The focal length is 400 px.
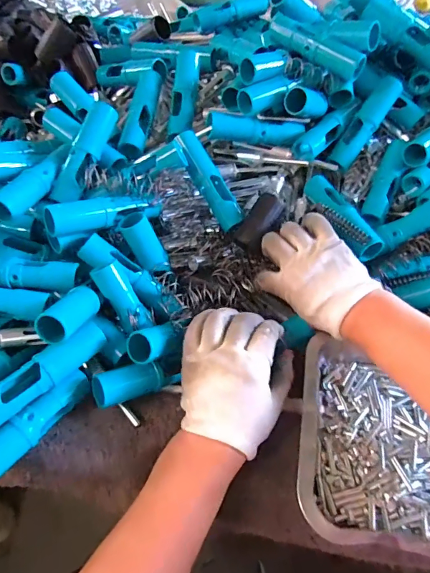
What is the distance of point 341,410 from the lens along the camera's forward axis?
1.233 ft

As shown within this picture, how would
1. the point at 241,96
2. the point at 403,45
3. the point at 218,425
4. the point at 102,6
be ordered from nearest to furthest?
the point at 218,425
the point at 241,96
the point at 403,45
the point at 102,6

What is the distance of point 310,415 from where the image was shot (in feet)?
1.114

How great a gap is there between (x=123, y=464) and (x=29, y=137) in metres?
0.473

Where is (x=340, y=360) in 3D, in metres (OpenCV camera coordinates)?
(0.127, 0.075, 0.403)

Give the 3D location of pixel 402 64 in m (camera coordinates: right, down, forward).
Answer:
(0.250, -0.297, 0.534)

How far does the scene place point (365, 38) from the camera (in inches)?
17.92

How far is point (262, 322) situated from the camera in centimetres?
36.2

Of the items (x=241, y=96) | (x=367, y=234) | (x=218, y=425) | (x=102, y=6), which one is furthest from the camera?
(x=102, y=6)

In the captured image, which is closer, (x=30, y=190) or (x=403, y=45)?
(x=30, y=190)

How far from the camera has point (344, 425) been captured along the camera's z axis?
366 millimetres

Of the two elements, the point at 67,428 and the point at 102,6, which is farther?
the point at 102,6

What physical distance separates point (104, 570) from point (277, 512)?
146 mm

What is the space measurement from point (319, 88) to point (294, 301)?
0.278 metres

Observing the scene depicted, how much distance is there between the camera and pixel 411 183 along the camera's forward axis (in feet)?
1.588

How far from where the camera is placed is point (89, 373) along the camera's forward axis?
0.374m

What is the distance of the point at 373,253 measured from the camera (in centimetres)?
42.5

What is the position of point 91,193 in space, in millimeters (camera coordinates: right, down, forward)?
(-134, -100, 433)

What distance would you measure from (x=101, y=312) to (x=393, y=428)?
29.6cm

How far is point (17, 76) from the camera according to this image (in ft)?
1.958

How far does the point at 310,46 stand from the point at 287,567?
35.45 inches

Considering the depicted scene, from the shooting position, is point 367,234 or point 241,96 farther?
point 241,96

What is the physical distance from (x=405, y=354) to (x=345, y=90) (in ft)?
1.098
